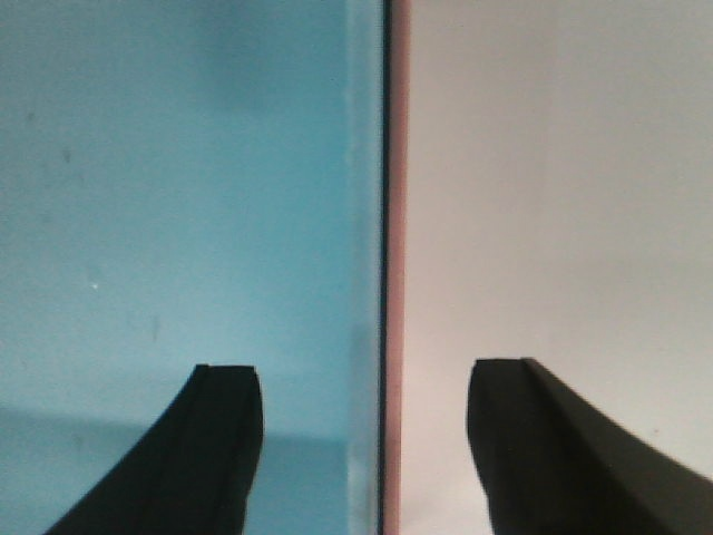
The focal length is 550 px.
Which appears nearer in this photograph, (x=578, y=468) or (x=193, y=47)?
(x=578, y=468)

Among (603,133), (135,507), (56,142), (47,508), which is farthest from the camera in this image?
(47,508)

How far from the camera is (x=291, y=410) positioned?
0.232 meters

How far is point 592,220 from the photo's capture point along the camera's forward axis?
20.1 centimetres

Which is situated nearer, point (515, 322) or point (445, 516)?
point (515, 322)

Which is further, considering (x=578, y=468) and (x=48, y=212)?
(x=48, y=212)

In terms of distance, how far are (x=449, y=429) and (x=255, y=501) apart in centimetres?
8.9

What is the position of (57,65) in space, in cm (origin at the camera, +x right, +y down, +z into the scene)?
(-10.9, -6.8, 20.7)

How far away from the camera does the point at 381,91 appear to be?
0.540ft

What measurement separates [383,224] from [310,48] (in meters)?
0.070

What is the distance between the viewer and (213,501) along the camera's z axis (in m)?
0.076

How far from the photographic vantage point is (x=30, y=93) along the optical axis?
0.691 feet

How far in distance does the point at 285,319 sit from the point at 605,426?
150 millimetres

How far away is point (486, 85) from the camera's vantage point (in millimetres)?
196

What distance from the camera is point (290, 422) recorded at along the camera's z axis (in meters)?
0.233

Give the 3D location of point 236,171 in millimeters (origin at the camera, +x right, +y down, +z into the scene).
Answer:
(-44, -29, 208)

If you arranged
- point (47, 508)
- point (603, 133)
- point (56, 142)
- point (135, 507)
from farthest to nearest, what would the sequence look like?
point (47, 508)
point (56, 142)
point (603, 133)
point (135, 507)

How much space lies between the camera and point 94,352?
0.227m

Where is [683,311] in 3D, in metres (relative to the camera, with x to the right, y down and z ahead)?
(0.121, 0.023, 0.205)

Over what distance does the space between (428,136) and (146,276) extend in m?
0.121

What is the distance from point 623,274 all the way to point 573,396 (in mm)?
128

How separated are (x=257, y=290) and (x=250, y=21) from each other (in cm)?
9.9

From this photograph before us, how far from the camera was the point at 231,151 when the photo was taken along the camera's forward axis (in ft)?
0.683
